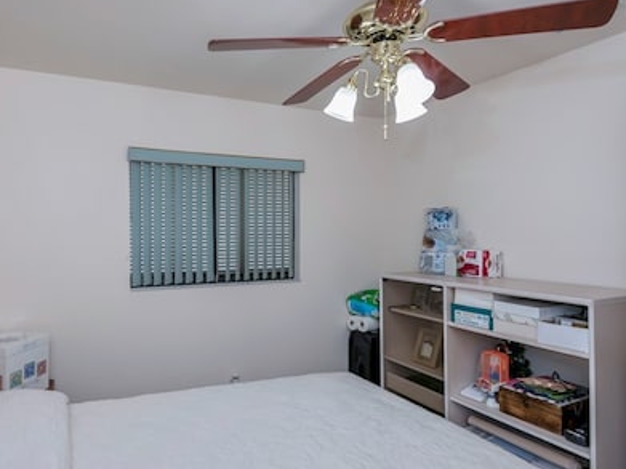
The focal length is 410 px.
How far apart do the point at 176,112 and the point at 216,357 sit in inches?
67.1

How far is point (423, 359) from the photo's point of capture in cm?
284

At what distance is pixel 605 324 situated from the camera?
1.95 m

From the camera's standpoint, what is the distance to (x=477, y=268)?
2.71m

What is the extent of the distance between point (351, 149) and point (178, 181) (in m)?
1.46

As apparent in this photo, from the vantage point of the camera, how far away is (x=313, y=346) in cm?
317

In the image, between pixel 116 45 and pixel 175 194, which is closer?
pixel 116 45

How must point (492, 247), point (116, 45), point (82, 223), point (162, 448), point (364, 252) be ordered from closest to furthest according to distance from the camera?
point (162, 448) → point (116, 45) → point (82, 223) → point (492, 247) → point (364, 252)

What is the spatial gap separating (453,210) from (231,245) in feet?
5.09

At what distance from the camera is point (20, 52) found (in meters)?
1.96

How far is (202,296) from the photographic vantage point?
274cm

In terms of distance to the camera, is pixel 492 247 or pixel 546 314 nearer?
pixel 546 314

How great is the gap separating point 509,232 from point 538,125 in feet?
2.05

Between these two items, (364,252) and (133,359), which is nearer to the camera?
(133,359)

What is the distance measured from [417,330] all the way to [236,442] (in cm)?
179

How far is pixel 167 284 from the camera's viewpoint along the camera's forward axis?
2.63 metres

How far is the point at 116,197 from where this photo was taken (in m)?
2.44

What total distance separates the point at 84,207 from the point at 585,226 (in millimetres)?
2810

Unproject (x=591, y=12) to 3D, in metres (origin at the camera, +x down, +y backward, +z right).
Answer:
(-0.62, -1.32, 0.76)

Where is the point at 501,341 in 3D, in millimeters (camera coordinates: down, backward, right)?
(614, -2521, 1031)

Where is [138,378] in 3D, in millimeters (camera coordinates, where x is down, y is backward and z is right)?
(941, -2475, -1145)

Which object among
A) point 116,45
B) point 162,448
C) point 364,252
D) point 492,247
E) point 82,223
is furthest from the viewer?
point 364,252

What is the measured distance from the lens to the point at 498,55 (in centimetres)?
245
